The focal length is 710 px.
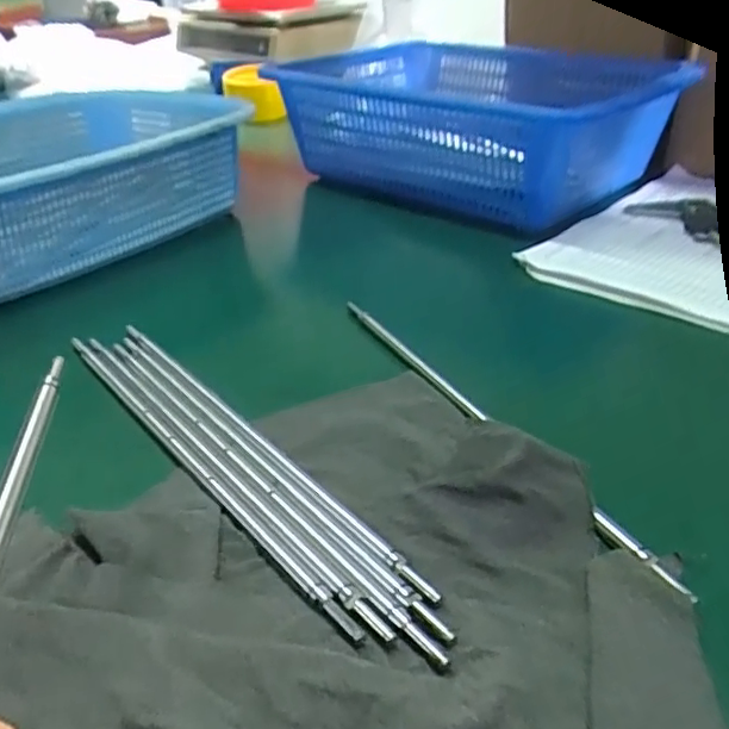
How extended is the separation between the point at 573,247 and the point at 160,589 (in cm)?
40.1

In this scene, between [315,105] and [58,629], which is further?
[315,105]

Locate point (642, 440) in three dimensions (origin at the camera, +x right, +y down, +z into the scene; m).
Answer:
(0.243, 0.066, 0.615)

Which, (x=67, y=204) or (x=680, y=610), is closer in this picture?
(x=680, y=610)

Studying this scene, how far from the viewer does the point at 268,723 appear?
0.220 m

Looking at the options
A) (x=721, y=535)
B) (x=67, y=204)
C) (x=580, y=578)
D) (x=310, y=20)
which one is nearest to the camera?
(x=580, y=578)

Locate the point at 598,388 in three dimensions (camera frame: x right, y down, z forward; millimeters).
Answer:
(194, 20, 585)

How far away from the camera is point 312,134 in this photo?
0.678 m

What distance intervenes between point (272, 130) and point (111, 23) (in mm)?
688

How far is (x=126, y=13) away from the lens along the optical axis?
4.342ft

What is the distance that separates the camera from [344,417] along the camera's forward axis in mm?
361

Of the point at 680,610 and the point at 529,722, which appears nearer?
the point at 529,722

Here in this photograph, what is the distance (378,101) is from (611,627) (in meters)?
0.467

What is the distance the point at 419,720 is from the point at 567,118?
17.86 inches

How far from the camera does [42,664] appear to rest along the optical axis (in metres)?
0.234

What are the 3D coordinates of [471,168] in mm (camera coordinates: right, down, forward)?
(88, -162, 583)

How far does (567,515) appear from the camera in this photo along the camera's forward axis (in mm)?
293

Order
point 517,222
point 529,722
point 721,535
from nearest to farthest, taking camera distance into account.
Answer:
point 529,722 → point 517,222 → point 721,535

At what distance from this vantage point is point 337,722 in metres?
0.217

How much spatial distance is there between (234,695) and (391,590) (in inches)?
2.60

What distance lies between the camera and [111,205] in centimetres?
51.1

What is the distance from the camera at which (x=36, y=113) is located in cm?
62.0

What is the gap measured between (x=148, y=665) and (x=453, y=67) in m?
0.692
